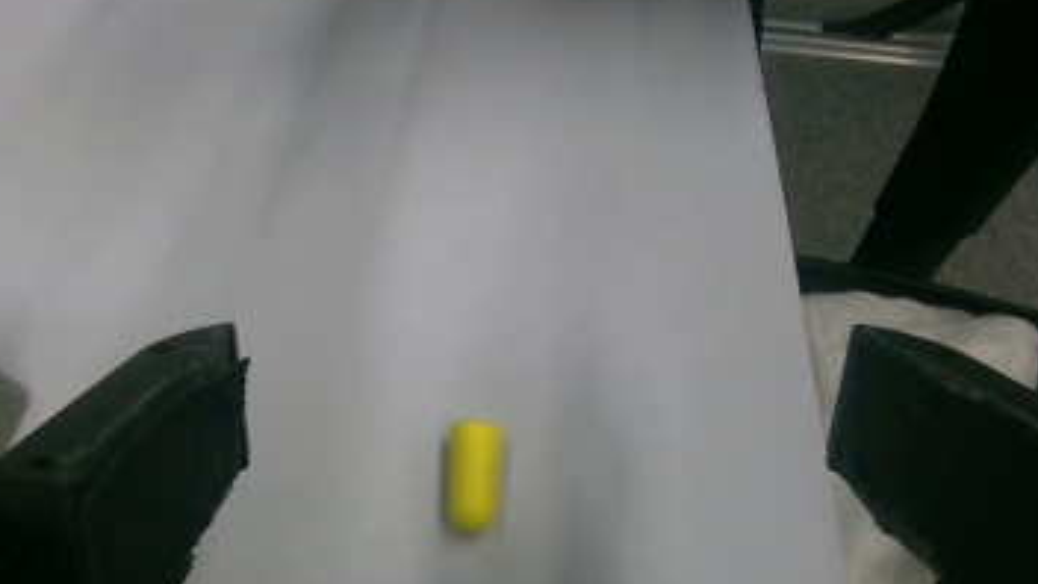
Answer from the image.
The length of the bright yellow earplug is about 0.026 meters.
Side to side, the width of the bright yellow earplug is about 0.012 meters.
